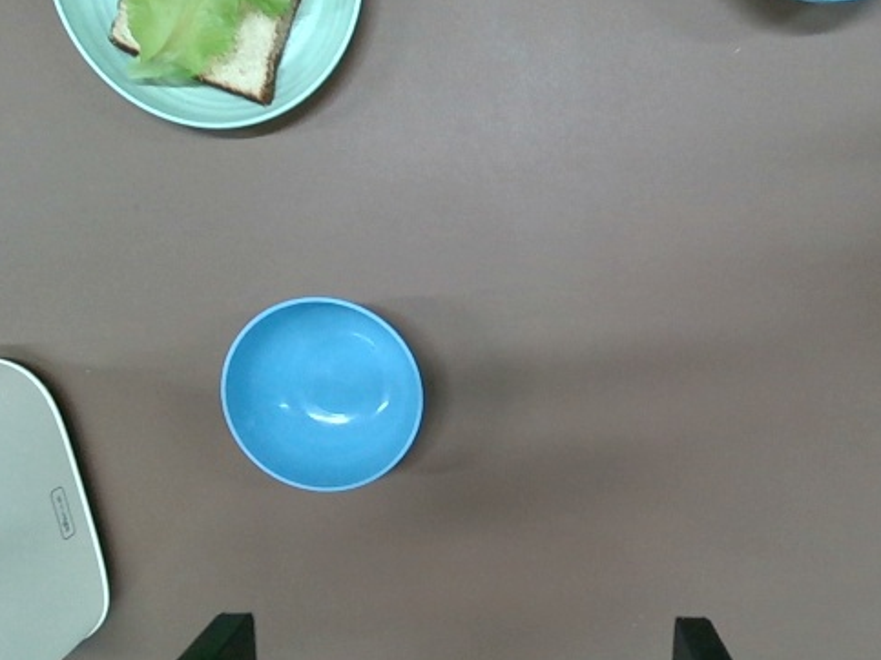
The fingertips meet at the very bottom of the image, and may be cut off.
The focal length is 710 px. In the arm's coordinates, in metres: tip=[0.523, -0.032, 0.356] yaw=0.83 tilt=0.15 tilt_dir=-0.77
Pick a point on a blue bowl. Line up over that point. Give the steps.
Blue bowl: pixel (321, 380)
Where the gripper would land: (500, 334)
Error right in the image: about -0.127 m
Error up in the image: about -0.027 m
Image right, in the arm's axes = (cos(yaw), sin(yaw)) = (cos(0.83), sin(0.83)) = (0.675, 0.738)
Image up, in the arm's axes = (-sin(yaw), cos(yaw)) = (-0.738, 0.675)
Move = error right * image right + error up * image up = -0.127 * (0.675, 0.738) + (-0.027) * (-0.738, 0.675) = (-0.066, -0.112) m
Goal = tip + move = (0.523, -0.032) + (-0.066, -0.112) = (0.457, -0.144) m
Length of the move = sqrt((-0.066)^2 + (-0.112)^2) = 0.130 m
Lined up already (within 0.02 m)? 0.130 >= 0.02, so no
